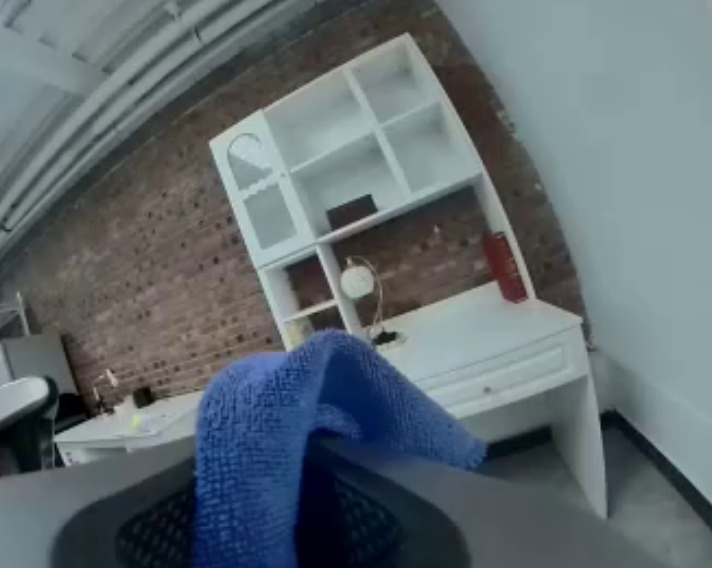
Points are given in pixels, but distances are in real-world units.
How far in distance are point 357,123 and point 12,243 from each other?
3.469 m

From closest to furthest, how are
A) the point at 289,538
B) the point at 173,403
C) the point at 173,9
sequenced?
the point at 289,538
the point at 173,9
the point at 173,403

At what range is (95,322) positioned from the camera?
197.8 cm

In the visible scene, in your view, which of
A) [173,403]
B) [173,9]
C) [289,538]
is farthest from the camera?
[173,403]

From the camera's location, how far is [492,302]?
1467 millimetres

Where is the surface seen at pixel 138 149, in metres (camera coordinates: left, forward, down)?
(1.420, 1.787, -0.925)

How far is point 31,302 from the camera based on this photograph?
2.118 metres

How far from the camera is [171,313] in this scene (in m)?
1.845

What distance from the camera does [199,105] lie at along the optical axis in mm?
1693

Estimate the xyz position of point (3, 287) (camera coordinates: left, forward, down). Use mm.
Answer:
(3639, 2206, 63)

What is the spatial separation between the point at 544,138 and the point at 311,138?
1042 millimetres

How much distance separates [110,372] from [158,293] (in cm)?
84.0

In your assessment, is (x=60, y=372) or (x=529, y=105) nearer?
(x=529, y=105)

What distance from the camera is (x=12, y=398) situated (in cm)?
16.3

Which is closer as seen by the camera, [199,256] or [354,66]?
[354,66]

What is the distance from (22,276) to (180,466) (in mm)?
3705

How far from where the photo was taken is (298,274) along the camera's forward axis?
1.667 meters

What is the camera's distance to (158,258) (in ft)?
5.996

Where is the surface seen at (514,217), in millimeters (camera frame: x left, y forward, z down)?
(-738, 1506, -298)

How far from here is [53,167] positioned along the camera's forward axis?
1.602 meters

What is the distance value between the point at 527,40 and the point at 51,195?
3040 mm

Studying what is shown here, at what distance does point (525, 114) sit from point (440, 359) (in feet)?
3.578
